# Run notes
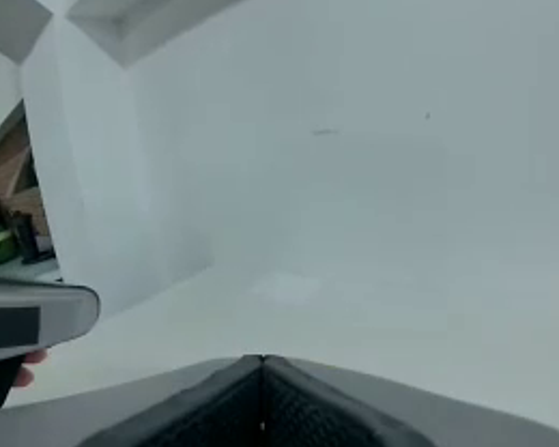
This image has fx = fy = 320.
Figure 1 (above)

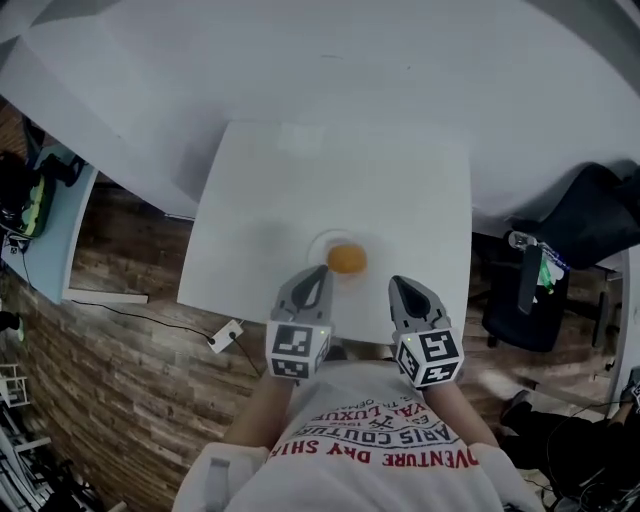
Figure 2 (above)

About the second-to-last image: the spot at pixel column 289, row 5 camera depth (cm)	50
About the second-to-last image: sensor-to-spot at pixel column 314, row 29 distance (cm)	49
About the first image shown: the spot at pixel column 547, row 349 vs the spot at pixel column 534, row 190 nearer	spot at pixel column 547, row 349
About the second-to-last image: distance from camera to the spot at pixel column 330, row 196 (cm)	58
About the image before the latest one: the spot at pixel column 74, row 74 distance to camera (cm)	71
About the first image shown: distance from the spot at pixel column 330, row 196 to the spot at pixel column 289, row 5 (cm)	35
